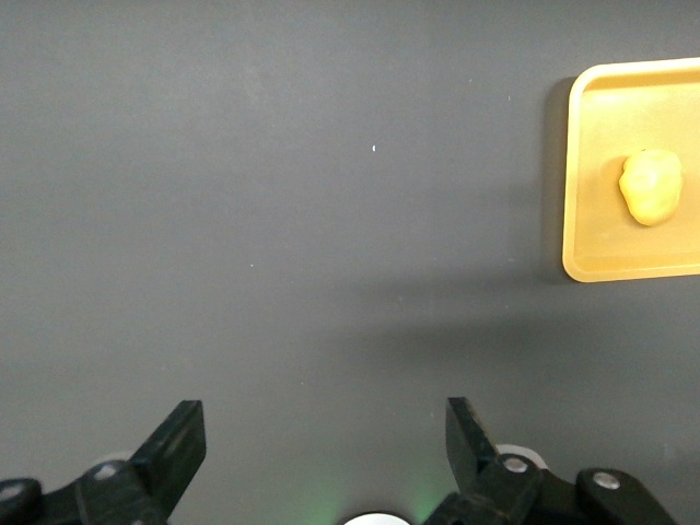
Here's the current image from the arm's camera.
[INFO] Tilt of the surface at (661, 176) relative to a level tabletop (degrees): 15
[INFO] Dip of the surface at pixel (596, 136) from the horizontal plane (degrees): 0
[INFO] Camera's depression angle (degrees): 78
